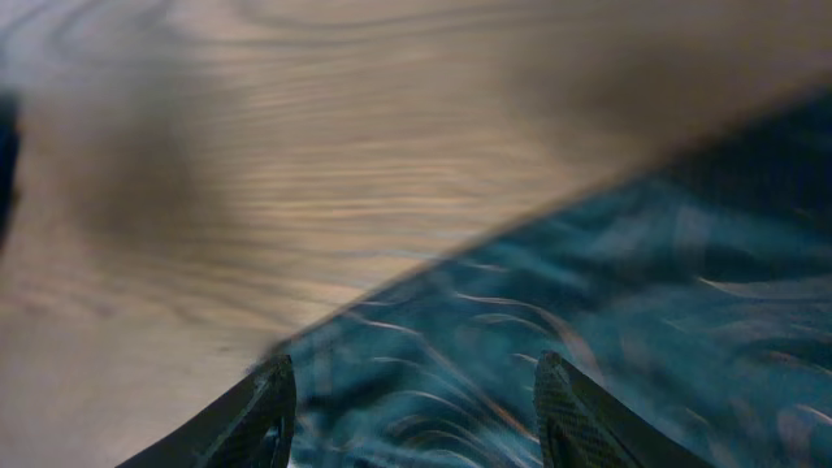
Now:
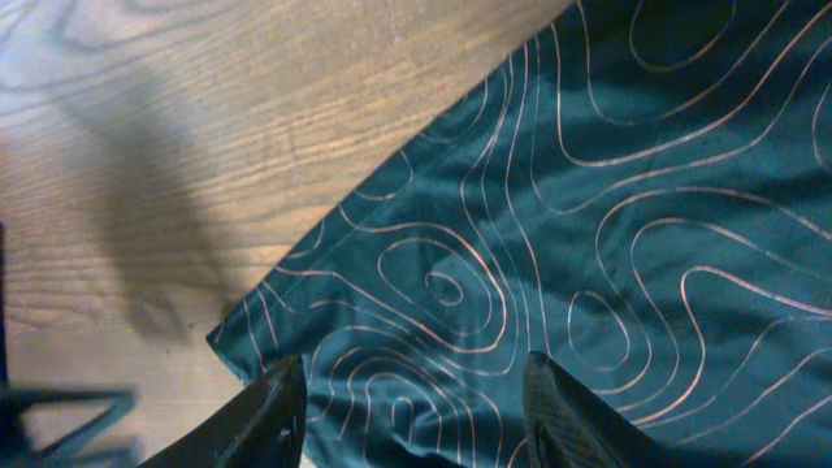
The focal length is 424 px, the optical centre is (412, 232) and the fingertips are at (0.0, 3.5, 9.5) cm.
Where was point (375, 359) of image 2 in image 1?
[432, 432]
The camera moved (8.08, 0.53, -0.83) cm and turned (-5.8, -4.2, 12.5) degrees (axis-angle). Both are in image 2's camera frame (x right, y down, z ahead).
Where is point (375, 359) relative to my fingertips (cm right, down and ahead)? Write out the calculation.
Match in image 1: (432, 432)
Lens distortion: small
Without the rotation = (432, 432) rotated by (5.8, 4.2, -12.5) degrees = (499, 372)
Parallax in x = 499 - 375 = 124 px
Pixels from centre = 499 - 412 = 87 px
Depth = (focal length · move right - pixels from centre · move ahead) / parallax = (424 · 8.08 - 87 · (-0.83)) / 124 = (3425.92 - (-72.21)) / 124 = 3498.13 / 124 = 28.2 cm
Right of the camera = (x - centre x) · depth / focal length = (375 - 412) · 28.2 / 424 = -2.5 cm
Down from the camera = (y - centre y) · depth / focal length = (359 - 232) · 28.2 / 424 = 8.4 cm
Offset = (right, down, depth) - fingertips = (-2.5, 8.4, 28.2) - (0.0, 3.5, 9.5) = (-2.5, 4.9, 18.7) cm
If I closed now, would that point be between the fingertips? no
